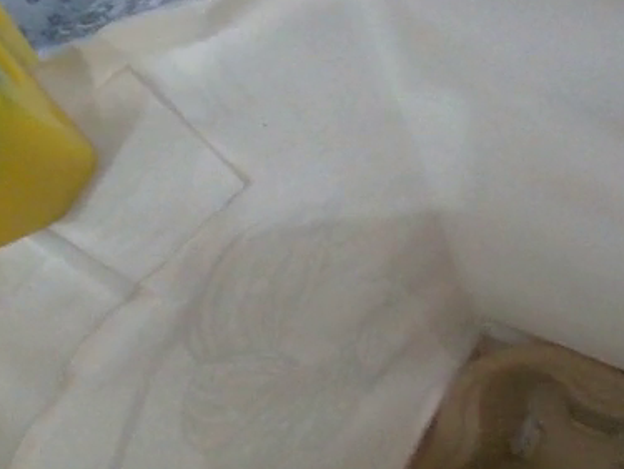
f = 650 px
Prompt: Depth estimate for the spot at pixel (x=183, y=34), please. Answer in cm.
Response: 14.6 centimeters from the camera.

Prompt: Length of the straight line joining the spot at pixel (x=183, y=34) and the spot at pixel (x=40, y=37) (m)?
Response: About 0.586 meters, straight-line.

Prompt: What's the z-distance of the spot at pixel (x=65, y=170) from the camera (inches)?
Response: About 4.6 inches from the camera.

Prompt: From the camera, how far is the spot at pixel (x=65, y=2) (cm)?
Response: Around 66.1 centimeters.

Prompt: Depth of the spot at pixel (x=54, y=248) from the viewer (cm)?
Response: The camera is 14.4 centimeters from the spot at pixel (x=54, y=248).

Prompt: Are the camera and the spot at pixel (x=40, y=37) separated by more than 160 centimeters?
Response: no

